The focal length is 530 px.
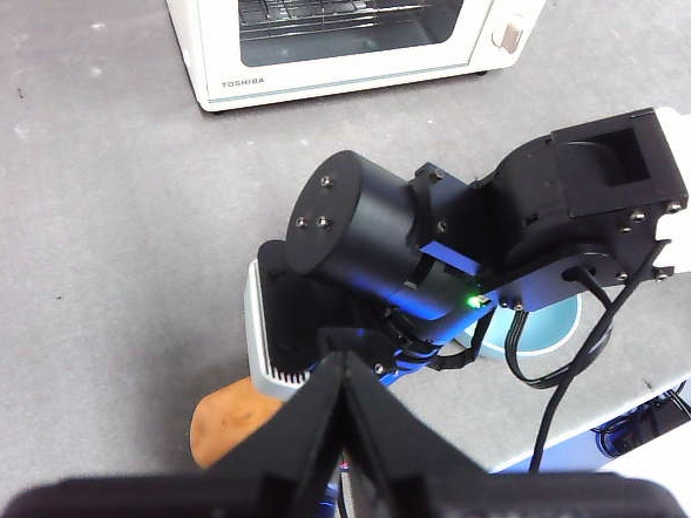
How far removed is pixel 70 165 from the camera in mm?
495

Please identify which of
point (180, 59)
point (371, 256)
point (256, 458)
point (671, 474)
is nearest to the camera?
point (256, 458)

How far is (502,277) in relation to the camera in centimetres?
25.2

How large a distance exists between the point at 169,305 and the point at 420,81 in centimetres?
38.2

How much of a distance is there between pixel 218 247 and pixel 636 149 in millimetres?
348

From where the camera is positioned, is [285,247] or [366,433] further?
[285,247]

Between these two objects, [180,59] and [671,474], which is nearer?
[671,474]

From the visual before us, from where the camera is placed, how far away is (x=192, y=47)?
0.467 meters

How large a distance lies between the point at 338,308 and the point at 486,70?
0.479m

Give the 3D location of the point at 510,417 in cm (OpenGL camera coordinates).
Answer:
(13.4, -12.9, -43.4)

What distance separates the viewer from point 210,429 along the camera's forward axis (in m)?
0.353

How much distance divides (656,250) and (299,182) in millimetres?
356

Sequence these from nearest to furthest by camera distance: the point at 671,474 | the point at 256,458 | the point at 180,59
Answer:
1. the point at 256,458
2. the point at 671,474
3. the point at 180,59

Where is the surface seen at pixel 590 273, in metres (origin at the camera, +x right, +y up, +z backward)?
(0.109, -0.007, -0.239)

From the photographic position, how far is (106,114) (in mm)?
531

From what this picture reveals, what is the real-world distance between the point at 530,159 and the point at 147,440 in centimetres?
32.2

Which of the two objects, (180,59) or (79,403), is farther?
(180,59)

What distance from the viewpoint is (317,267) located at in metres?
0.238

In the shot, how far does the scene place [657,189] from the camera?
205mm

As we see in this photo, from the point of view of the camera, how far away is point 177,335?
42.8 cm

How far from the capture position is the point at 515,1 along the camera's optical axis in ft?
1.746

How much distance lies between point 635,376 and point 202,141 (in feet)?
1.500

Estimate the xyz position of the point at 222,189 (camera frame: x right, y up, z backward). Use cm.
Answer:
(-11.7, 6.6, -50.6)
